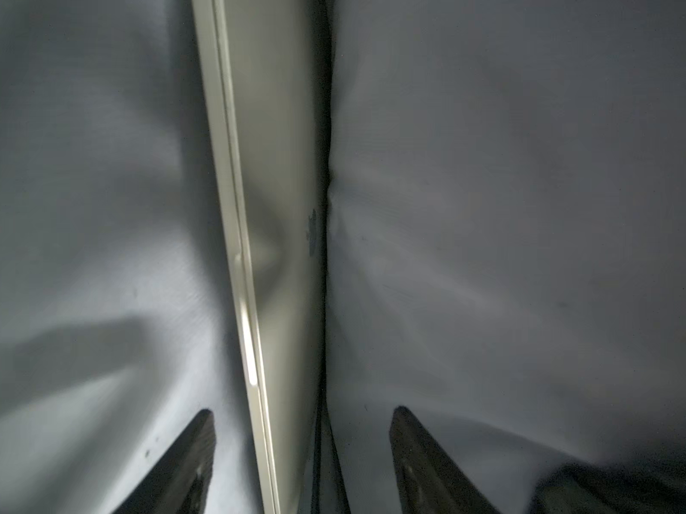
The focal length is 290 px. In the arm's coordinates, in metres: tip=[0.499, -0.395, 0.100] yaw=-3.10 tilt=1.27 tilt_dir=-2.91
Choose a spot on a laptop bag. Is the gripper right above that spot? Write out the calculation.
Laptop bag: at (49, 222)
Where the gripper would land: (302, 418)
Offset right in the picture ≈ -0.027 m
Offset up in the picture ≈ 0.064 m
Picture right, in the arm's axes = (cos(yaw), sin(yaw)) = (cos(-3.10), sin(-3.10)) = (-0.999, -0.042)
Picture up, in the arm's axes = (-sin(yaw), cos(yaw)) = (0.042, -0.999)
Move = offset right * picture right + offset up * picture up = -0.027 * (-0.999, -0.042) + 0.064 * (0.042, -0.999) = (0.030, -0.063) m
New position = tip + move = (0.499, -0.395) + (0.030, -0.063) = (0.529, -0.458) m
Distance to move = sqrt(0.030^2 + (-0.063)^2) = 0.070 m
Lined up (within 0.02 m)? 0.070 >= 0.02, so no
